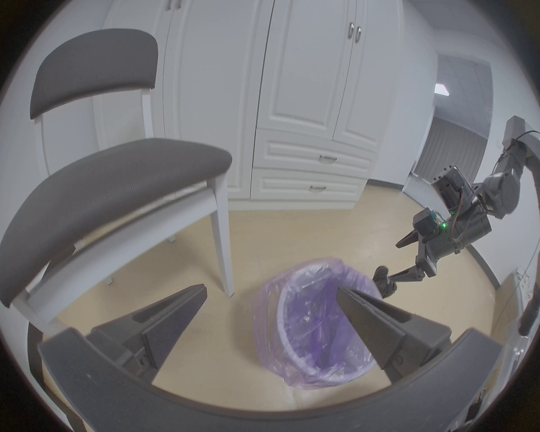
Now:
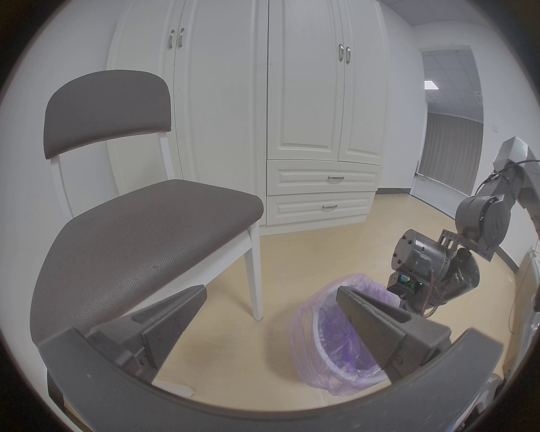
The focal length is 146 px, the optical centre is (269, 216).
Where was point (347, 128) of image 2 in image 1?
[346, 108]
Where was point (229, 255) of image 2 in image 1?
[186, 213]
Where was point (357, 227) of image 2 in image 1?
[343, 213]
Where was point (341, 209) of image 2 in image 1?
[329, 192]
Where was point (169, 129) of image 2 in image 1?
[152, 86]
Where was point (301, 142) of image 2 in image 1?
[295, 115]
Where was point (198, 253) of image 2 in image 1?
[138, 196]
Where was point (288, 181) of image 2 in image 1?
[277, 154]
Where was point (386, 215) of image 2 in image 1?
[375, 206]
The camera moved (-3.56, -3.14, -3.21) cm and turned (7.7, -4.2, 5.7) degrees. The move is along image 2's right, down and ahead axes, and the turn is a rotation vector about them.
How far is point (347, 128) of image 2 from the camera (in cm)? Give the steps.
Same point in image 1: (346, 108)
Lens distortion: too large to triangulate
Depth by eye ≈ 65.0 cm
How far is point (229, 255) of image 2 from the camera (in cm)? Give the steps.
Same point in image 1: (186, 213)
Lens distortion: too large to triangulate
Depth by eye ≈ 22.6 cm
